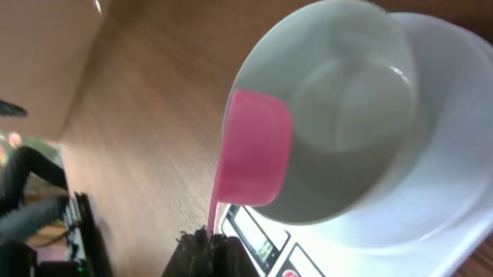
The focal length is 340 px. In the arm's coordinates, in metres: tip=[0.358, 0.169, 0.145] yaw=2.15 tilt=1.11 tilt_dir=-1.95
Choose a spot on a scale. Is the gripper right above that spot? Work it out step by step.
Scale: at (361, 265)
Going straight down, the gripper lands at: (407, 260)
Error right in the image ~ -0.028 m
Error up in the image ~ -0.002 m
Image right, in the arm's axes = (cos(yaw), sin(yaw)) = (cos(2.15), sin(2.15)) = (-0.547, 0.837)
Image up, in the arm's axes = (-sin(yaw), cos(yaw)) = (-0.837, -0.547)
Move = error right * image right + error up * image up = -0.028 * (-0.547, 0.837) + (-0.002) * (-0.837, -0.547) = (0.017, -0.022) m
Goal = tip + move = (0.358, 0.169) + (0.017, -0.022) = (0.375, 0.147) m
Distance to move = sqrt(0.017**2 + (-0.022)**2) = 0.028 m
Lined up (within 0.02 m)? 0.028 >= 0.02, so no
